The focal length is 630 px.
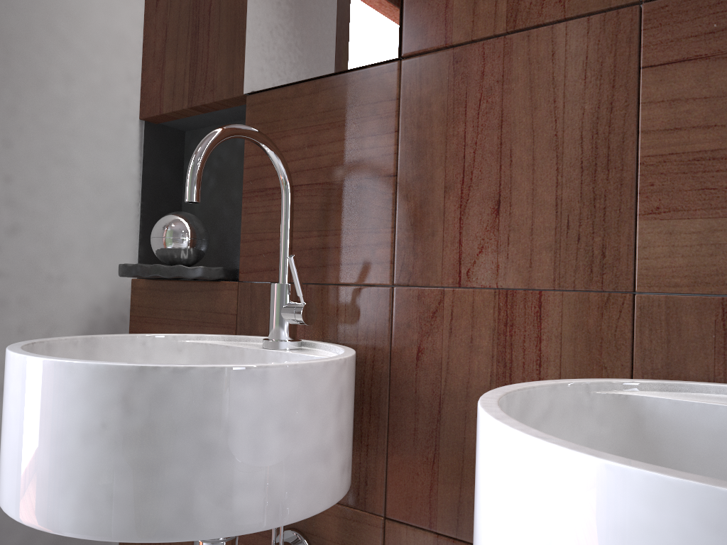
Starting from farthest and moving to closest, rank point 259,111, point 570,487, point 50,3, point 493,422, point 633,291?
1. point 50,3
2. point 259,111
3. point 633,291
4. point 493,422
5. point 570,487

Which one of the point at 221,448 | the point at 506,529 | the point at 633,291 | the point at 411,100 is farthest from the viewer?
the point at 411,100

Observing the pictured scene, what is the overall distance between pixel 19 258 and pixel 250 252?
0.40 metres

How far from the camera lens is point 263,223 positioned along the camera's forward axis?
1031 mm

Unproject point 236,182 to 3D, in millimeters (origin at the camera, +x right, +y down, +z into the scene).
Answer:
(-253, -178, 1250)

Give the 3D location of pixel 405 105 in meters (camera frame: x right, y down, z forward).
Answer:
(0.06, -0.23, 0.87)

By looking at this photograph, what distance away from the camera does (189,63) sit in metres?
1.17

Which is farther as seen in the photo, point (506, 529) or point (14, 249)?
point (14, 249)

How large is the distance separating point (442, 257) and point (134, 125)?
75cm

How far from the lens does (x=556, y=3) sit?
746 millimetres

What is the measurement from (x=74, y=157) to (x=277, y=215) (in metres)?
0.43

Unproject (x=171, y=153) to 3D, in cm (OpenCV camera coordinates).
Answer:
(-40, -25, 133)

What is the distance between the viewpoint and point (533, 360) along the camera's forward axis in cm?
74

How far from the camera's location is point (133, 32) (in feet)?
4.09

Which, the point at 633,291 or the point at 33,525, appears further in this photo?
the point at 633,291

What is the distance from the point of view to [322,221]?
0.95 m

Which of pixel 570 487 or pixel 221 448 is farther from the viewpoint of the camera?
pixel 221 448

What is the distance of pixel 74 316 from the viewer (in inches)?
45.6

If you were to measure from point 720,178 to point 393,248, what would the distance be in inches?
15.8

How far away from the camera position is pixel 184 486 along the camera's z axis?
596 mm

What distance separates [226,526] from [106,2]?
1030 millimetres

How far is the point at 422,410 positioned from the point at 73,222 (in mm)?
742

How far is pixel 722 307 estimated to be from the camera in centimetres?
63
